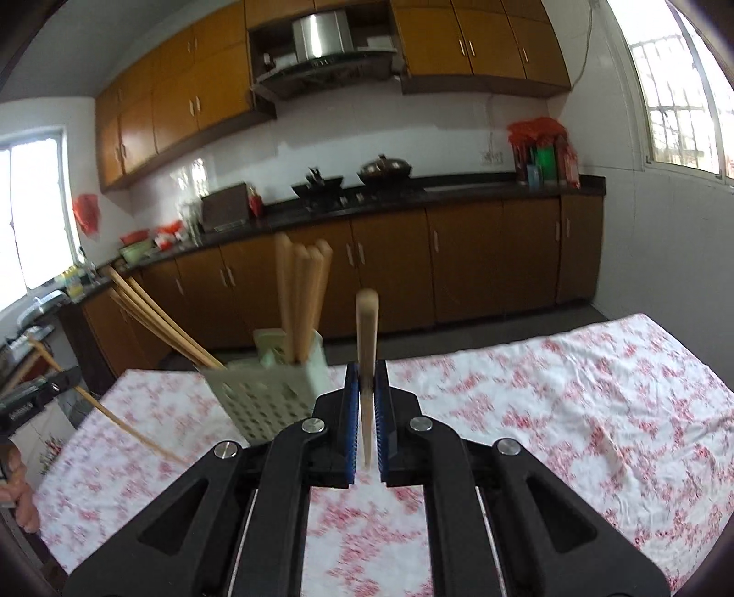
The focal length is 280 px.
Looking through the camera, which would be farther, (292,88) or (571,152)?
(292,88)

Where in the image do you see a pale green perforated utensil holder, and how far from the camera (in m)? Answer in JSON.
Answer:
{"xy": [266, 395], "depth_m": 0.262}

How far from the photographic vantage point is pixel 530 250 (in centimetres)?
137.4

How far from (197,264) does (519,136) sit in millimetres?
2229

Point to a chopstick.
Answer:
(367,322)

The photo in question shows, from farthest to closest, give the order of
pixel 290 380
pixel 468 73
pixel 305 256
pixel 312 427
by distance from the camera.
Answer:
pixel 468 73, pixel 290 380, pixel 305 256, pixel 312 427

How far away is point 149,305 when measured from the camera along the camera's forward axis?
0.212 meters

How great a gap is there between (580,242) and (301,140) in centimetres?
192.9

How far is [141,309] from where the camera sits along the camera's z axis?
0.201 metres

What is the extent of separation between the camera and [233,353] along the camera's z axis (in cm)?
174.5

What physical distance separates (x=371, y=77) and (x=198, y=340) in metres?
2.121

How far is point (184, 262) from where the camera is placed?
58.19 inches

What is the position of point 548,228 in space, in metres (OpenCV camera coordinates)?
(1.012, -0.391, 1.311)

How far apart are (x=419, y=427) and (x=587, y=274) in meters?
1.936

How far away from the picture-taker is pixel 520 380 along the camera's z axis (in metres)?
0.356

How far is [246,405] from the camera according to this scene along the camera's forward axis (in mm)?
275

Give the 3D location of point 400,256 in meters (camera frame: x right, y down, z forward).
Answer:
(0.174, -0.214, 1.436)

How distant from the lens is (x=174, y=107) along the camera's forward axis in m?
1.243

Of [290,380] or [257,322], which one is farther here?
[257,322]
